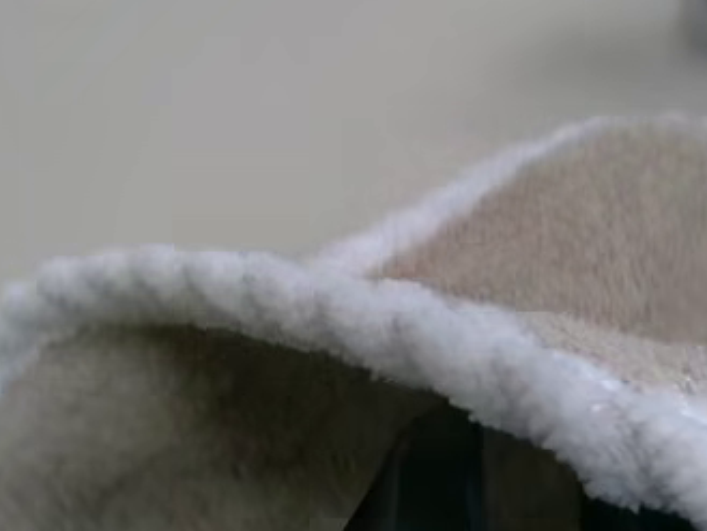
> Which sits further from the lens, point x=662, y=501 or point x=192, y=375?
point x=192, y=375
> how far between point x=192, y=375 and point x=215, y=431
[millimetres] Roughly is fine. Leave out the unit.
7
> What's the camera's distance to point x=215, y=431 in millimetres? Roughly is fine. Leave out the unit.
94
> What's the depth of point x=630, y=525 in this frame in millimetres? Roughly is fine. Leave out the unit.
61
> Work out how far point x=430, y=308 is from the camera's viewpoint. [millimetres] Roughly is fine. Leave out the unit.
68
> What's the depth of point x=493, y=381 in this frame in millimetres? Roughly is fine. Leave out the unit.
66
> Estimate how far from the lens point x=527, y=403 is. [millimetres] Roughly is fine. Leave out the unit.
64
